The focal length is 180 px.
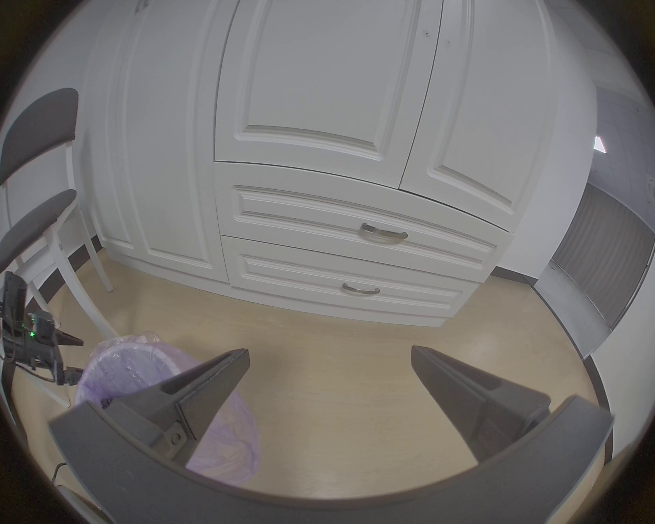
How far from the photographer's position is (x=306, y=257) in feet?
1.449

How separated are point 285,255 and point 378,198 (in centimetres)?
26.0

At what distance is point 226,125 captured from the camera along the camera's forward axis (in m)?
0.268

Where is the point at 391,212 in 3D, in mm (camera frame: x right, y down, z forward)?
(138, -107, 360)

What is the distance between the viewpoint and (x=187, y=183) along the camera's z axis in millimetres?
335

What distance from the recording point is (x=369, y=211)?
0.362m

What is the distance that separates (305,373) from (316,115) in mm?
590

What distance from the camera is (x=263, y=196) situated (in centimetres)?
35.4

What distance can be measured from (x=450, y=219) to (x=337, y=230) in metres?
0.268

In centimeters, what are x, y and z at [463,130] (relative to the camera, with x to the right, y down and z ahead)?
(27.4, -26.5, 24.8)

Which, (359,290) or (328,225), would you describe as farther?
(359,290)

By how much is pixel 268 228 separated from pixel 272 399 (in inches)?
16.31

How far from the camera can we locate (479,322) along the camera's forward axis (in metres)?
0.682

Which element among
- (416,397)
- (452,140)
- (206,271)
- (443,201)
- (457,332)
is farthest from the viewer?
(457,332)

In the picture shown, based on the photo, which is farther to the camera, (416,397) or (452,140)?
(416,397)

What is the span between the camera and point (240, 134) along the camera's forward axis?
0.922 feet

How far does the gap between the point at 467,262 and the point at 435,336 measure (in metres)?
0.334

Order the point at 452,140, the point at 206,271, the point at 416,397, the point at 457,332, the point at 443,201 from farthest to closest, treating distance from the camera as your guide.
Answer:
the point at 457,332, the point at 206,271, the point at 416,397, the point at 443,201, the point at 452,140

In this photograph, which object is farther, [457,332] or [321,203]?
[457,332]

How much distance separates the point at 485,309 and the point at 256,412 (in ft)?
3.771

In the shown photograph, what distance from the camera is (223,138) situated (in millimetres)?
283

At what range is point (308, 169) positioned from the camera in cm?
32.3

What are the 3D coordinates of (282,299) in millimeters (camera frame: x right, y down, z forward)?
(-144, 117, 551)
